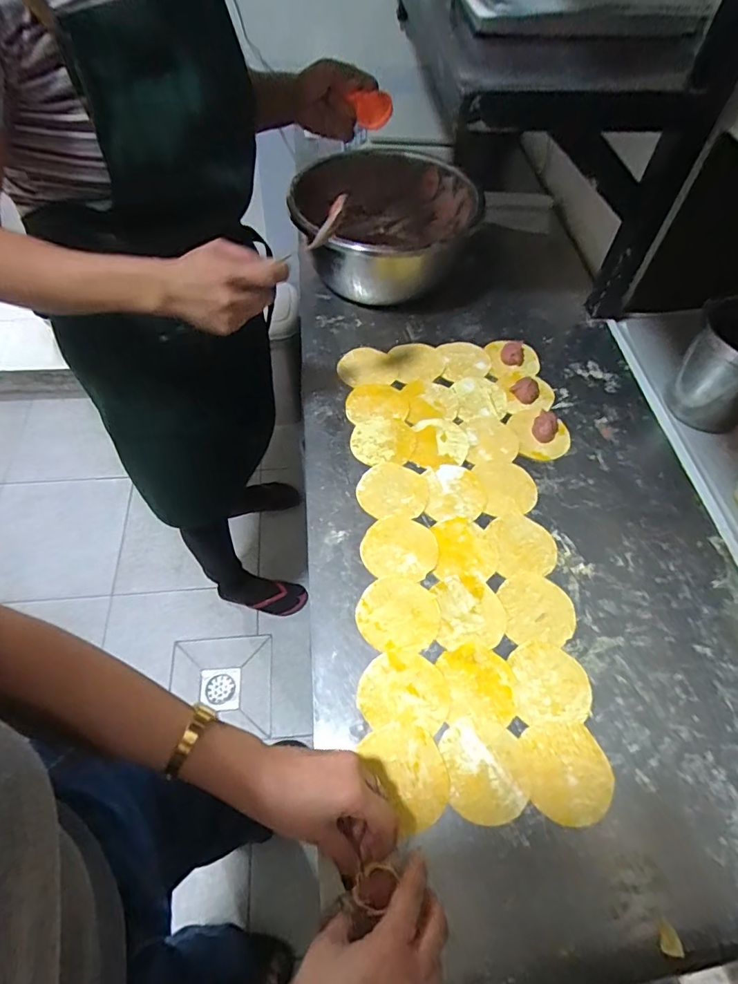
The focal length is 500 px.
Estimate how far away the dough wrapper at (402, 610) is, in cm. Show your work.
Opposite edges: (355, 614), (440, 614)
Real span ~ 8.9 cm
Span in the image = 440 - 355 = 85 px
Depth = focal length * real span / span in the image = 500 * 8.9 / 85 = 52.4 cm
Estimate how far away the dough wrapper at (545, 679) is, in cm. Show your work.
Opposite edges: (513, 689), (591, 689)
Real span ~ 7.7 cm
Span in the image = 591 - 513 = 78 px
Depth = focal length * real span / span in the image = 500 * 7.7 / 78 = 49.4 cm
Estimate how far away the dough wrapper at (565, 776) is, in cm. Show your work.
Opposite edges: (565, 725), (566, 828)
Real span ~ 9.2 cm
Span in the image = sqrt((566 - 565)**2 + (828 - 725)**2) = 103 px
Depth = focal length * real span / span in the image = 500 * 9.2 / 103 = 44.7 cm
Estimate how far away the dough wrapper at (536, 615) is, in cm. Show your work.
Opposite edges: (504, 610), (575, 610)
Real span ~ 7.6 cm
Span in the image = 575 - 504 = 71 px
Depth = focal length * real span / span in the image = 500 * 7.6 / 71 = 53.5 cm
